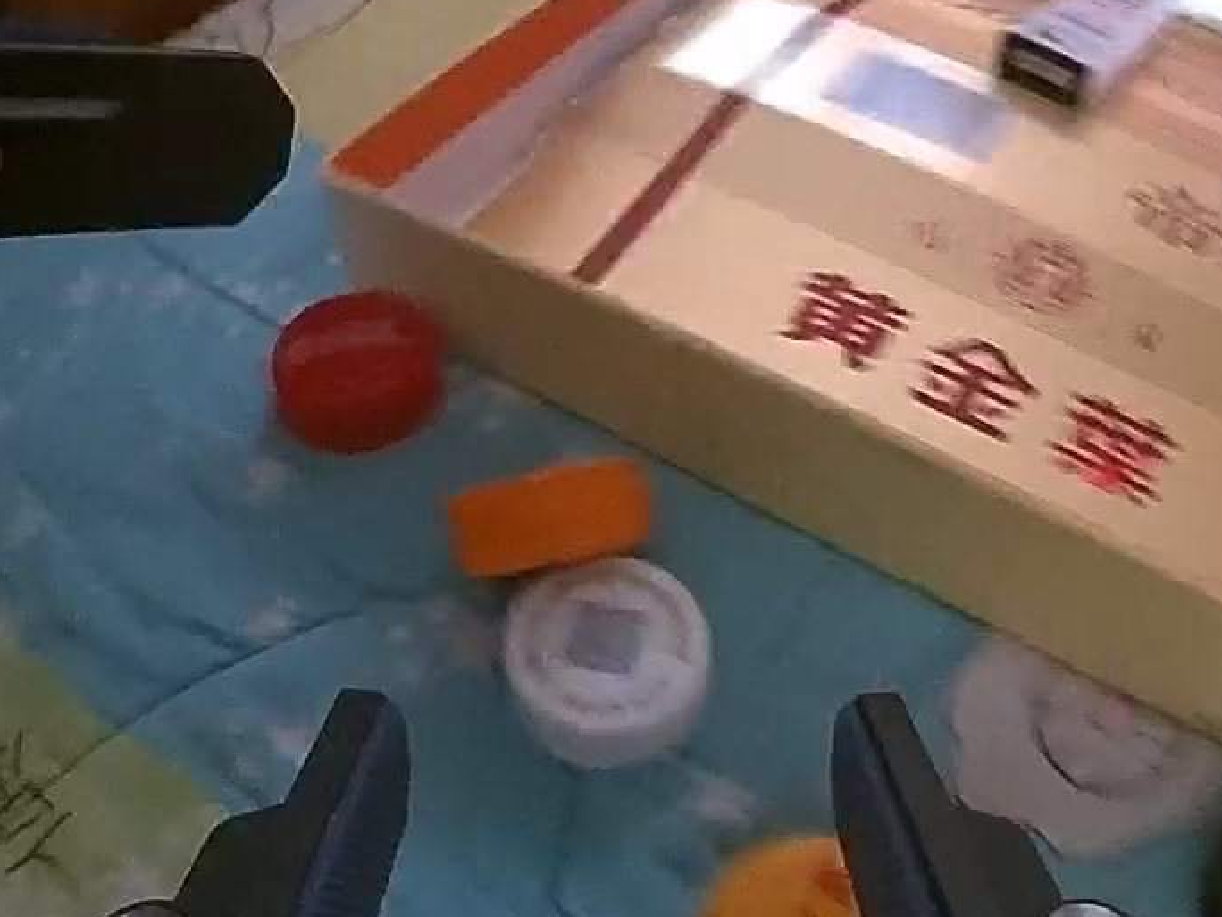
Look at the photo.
> Measure the width of the white cap from the image. (Unit: inches) Number only.
1.1
> What is the distance between the camera and the white cap (inches)? Number only.
6.0
